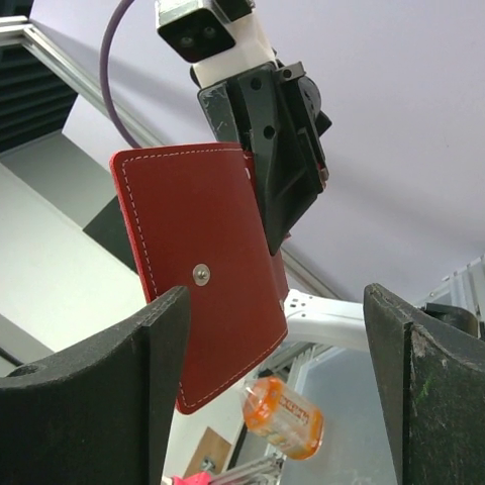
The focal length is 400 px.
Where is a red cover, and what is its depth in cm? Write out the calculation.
Location: (187, 201)
Endpoints: (175, 147), (241, 376)
Span in pixels = √((241 - 175)² + (376 - 147)²) = 238 px
Physical span ≈ 10.5 cm
Depth = focal length · physical span / span in pixels = 400 · 10.5 / 238 = 17.6 cm
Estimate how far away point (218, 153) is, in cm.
18.6
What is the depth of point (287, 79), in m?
0.272
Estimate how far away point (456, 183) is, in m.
0.681
